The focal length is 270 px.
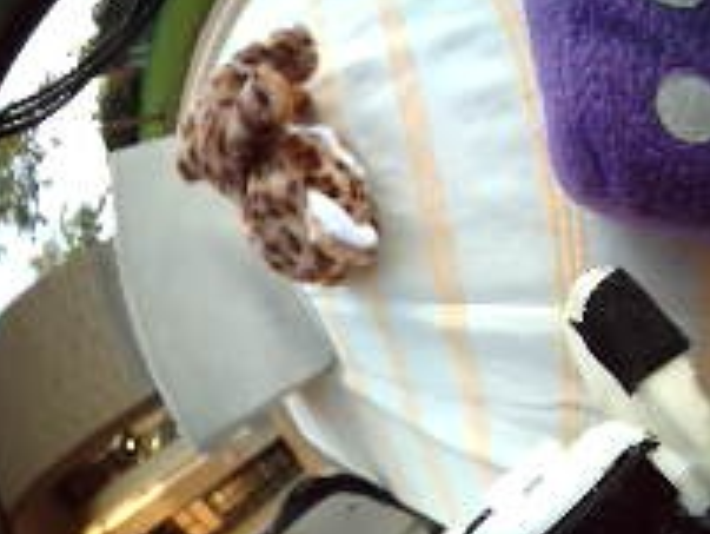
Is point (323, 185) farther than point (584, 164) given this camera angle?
Yes

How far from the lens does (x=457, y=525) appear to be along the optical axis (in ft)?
0.68

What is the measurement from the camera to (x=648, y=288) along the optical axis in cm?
6.1

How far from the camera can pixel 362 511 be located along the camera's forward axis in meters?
2.71

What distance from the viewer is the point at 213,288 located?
244 millimetres

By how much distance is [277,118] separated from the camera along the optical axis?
108 mm

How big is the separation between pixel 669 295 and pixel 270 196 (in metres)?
0.17

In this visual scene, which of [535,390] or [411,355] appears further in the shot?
[411,355]

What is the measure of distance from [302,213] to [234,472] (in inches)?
266.21

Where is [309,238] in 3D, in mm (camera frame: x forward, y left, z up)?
(130, 22, 13)

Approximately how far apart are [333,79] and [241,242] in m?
0.17

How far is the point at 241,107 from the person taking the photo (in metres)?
0.11

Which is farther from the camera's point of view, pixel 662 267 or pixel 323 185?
pixel 323 185

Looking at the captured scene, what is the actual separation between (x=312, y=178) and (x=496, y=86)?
0.09 meters

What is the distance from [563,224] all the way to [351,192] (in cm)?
9.7

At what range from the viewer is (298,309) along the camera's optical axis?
270mm

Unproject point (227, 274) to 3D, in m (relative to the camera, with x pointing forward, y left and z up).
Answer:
(0.255, 0.122, -0.004)

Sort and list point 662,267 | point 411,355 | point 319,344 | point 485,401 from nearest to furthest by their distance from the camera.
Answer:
1. point 662,267
2. point 485,401
3. point 411,355
4. point 319,344

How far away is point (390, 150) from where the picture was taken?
14.8 centimetres

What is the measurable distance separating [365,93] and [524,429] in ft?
0.73

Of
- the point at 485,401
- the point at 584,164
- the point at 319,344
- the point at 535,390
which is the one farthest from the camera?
the point at 319,344

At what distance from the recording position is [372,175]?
16.4 cm

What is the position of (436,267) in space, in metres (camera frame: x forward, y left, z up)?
(0.143, -0.044, 0.001)
